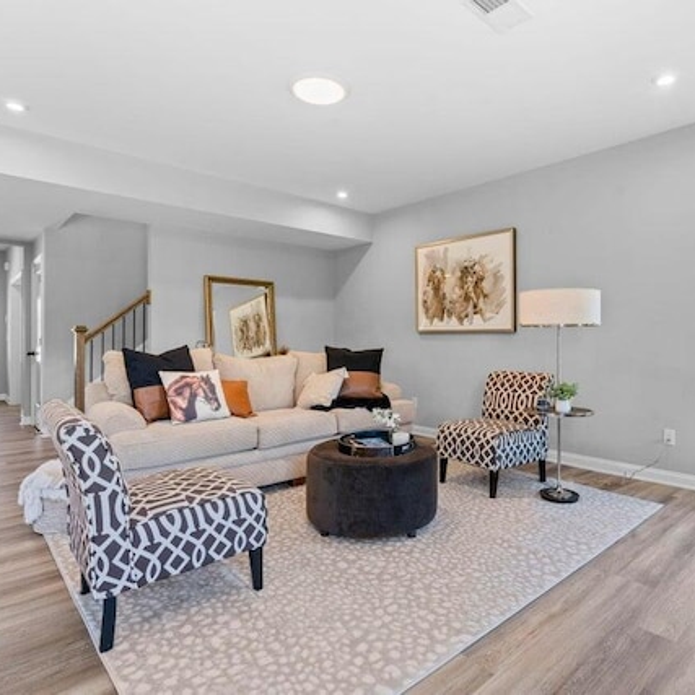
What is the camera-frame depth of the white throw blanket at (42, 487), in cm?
286.3
